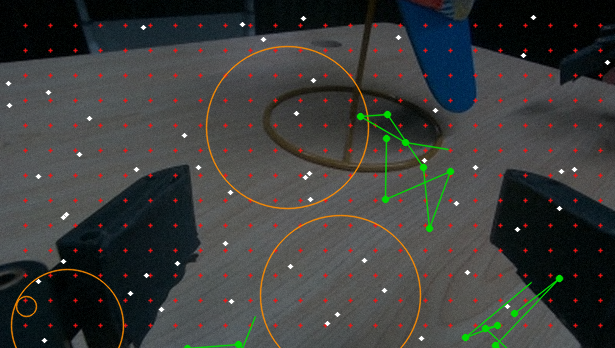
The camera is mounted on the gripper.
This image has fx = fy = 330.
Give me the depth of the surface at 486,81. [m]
0.43
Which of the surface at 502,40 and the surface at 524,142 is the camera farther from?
surface at 502,40
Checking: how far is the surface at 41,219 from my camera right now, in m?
0.18
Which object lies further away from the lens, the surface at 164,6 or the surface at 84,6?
surface at 164,6
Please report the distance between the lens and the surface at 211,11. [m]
1.89
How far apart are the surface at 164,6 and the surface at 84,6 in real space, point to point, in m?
0.47
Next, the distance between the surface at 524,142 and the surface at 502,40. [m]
1.30
